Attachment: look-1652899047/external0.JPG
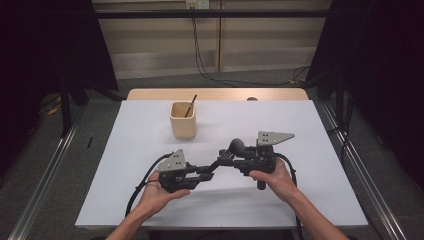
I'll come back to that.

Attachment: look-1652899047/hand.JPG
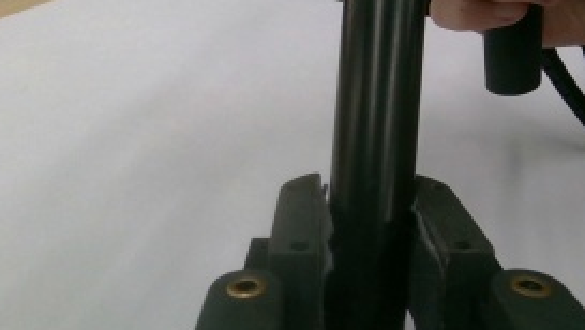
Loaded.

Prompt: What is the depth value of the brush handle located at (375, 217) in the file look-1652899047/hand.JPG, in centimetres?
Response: 9.0

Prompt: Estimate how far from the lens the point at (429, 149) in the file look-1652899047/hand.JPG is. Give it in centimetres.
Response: 29.5

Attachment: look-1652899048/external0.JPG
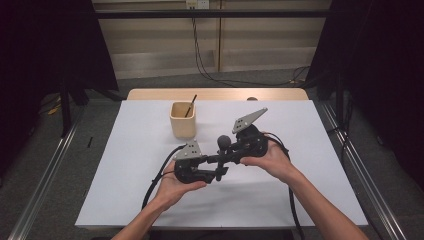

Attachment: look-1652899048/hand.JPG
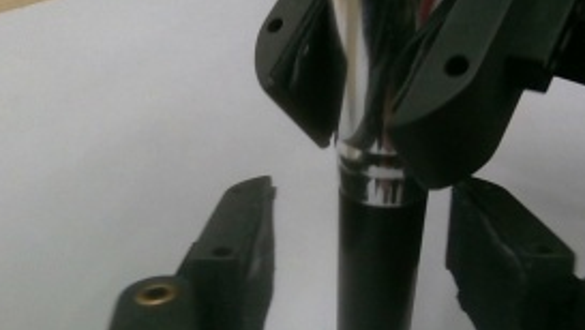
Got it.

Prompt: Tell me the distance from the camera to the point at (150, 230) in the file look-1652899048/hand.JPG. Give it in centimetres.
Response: 22.7

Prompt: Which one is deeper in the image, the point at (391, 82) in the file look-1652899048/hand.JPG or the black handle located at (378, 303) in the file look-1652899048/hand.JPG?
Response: black handle located at (378, 303) in the file look-1652899048/hand.JPG

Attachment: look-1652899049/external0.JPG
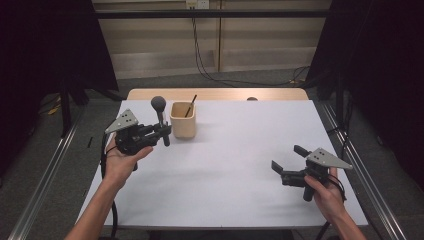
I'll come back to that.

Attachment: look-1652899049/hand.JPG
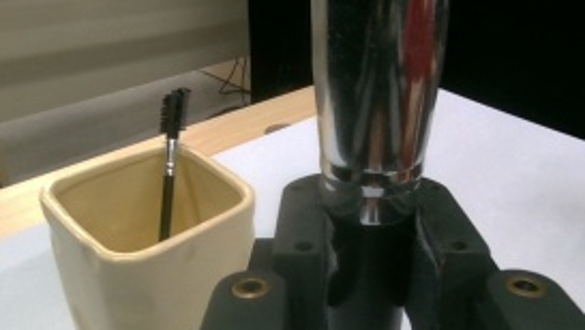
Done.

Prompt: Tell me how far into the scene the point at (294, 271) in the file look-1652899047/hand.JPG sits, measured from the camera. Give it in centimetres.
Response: 7.6

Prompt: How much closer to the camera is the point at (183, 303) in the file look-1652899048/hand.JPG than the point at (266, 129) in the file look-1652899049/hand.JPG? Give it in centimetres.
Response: 50.1

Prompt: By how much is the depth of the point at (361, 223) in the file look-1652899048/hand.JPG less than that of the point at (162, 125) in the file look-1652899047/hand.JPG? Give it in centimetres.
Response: 21.5

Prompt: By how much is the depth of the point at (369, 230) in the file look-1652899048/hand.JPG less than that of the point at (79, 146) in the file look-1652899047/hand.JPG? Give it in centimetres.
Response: 19.1

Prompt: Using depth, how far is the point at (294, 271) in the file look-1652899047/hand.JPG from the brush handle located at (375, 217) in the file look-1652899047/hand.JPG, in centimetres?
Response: 2.2

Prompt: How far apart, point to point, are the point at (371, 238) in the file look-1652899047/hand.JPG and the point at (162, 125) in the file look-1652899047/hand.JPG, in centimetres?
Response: 23.7

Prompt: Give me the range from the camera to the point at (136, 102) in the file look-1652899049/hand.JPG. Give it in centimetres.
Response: 181.0

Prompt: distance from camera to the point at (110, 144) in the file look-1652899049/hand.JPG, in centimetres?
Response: 177.0

